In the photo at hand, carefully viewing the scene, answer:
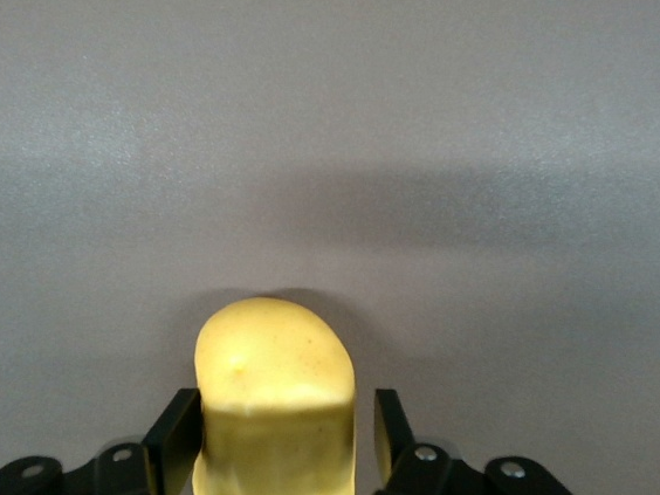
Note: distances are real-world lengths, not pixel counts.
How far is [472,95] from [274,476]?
0.15m

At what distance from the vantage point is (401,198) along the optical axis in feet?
0.57

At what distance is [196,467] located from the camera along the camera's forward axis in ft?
0.50

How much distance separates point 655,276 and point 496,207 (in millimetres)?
69

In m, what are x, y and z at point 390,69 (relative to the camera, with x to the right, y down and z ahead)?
(0.022, -0.065, 0.167)

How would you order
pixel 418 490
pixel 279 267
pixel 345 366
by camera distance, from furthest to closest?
pixel 279 267 > pixel 345 366 > pixel 418 490

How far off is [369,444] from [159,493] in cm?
9.6

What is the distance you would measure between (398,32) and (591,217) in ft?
0.33

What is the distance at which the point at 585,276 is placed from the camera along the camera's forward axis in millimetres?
179

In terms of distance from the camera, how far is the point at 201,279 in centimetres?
17.6

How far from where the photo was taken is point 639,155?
0.17m

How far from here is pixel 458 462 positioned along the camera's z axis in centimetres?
11.8

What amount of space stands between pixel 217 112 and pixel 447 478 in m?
0.14

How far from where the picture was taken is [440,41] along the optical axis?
16.6 cm

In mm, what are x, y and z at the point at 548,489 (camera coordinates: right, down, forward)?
(48, 53, 99)

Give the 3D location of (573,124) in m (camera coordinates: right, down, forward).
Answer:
(0.090, -0.045, 0.170)

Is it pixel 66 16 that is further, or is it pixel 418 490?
pixel 66 16

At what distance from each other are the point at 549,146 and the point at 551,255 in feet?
0.14

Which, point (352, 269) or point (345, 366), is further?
point (352, 269)

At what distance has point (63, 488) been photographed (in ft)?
0.34

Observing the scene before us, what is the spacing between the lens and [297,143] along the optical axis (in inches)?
6.69

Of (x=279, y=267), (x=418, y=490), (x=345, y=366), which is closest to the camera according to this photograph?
(x=418, y=490)
